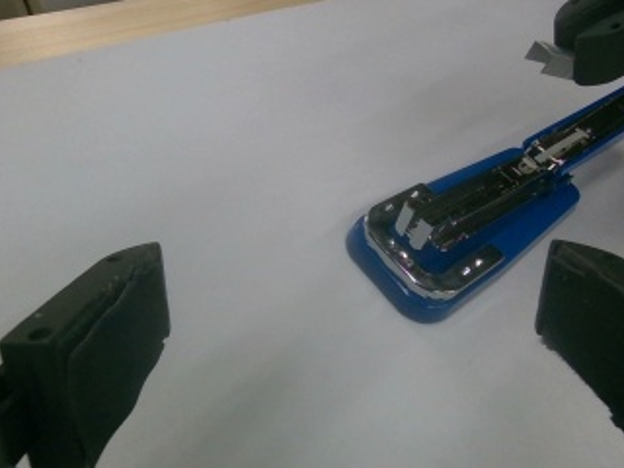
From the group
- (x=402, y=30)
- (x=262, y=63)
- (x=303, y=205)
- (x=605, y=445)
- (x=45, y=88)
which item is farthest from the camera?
(x=402, y=30)

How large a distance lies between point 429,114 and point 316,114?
7.6 centimetres

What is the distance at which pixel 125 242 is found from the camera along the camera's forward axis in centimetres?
18.3

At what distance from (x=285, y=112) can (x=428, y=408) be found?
0.593 ft

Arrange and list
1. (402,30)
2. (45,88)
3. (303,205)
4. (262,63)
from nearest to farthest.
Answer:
(303,205) < (45,88) < (262,63) < (402,30)

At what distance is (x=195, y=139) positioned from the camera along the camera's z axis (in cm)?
23.0

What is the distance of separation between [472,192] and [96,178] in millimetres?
177

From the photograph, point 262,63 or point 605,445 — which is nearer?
point 605,445

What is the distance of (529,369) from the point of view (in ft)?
0.563

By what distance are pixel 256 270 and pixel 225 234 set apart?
0.024m

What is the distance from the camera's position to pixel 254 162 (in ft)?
0.739

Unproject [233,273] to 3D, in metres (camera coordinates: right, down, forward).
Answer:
(-0.034, 0.017, 0.181)

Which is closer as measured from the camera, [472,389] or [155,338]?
[155,338]

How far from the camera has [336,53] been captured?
308 millimetres

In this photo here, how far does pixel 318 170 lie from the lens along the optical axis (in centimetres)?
22.8

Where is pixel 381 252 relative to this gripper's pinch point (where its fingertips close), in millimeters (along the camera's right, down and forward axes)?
(20, 0, 67)

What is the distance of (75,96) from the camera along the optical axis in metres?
0.238

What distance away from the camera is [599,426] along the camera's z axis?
0.161m

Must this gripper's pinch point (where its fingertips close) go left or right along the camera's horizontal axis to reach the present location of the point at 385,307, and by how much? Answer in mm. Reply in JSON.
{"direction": "right", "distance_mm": 22}

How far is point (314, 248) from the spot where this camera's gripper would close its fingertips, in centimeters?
8.2

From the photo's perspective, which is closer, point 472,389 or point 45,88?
point 472,389

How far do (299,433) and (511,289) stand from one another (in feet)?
0.386

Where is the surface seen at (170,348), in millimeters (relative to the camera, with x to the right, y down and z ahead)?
(-53, 43, 157)

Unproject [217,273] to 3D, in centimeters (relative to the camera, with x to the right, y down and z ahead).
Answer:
(-4.0, 1.7, 18.0)

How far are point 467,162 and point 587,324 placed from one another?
0.192m

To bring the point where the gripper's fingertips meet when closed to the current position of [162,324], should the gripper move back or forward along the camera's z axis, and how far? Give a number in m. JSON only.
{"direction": "back", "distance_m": 0.025}

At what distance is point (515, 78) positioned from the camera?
322 millimetres
